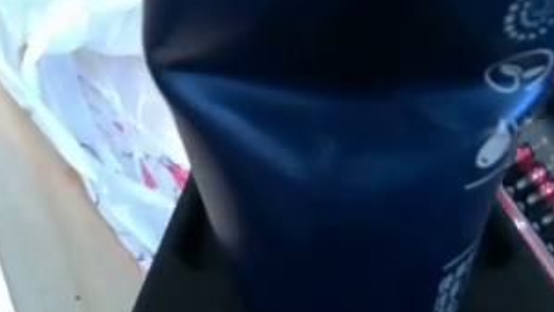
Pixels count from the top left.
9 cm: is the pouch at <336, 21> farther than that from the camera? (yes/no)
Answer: No
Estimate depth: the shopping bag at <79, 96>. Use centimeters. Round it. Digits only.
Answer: 50
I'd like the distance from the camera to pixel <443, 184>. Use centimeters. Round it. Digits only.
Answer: 5
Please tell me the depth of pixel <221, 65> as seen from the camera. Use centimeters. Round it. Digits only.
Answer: 5
